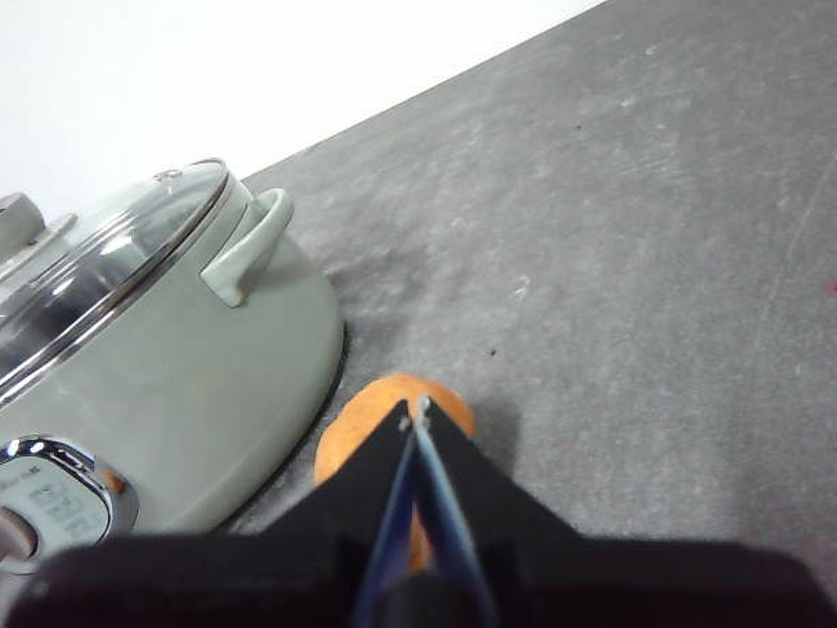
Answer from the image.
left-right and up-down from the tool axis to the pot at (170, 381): Left: 12 centimeters, down: 7 centimeters
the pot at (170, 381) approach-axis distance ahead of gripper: 15 centimeters
